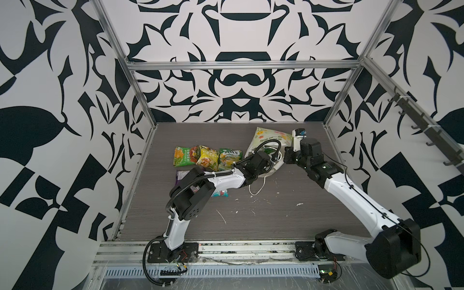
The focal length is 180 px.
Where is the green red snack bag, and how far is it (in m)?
(184, 156), 1.024 m
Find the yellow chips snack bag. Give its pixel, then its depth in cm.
(208, 157), 97.8 cm
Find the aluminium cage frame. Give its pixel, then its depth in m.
(387, 83), 0.766 m
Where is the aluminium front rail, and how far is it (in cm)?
(352, 253), 53.6 cm
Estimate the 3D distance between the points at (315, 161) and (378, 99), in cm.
52.6
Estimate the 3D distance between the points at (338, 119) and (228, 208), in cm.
87.9
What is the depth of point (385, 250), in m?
0.403
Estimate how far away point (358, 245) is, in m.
0.504
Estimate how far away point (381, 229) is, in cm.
41.7
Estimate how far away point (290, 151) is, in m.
0.732
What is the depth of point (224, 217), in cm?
85.1
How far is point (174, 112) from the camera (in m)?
1.212
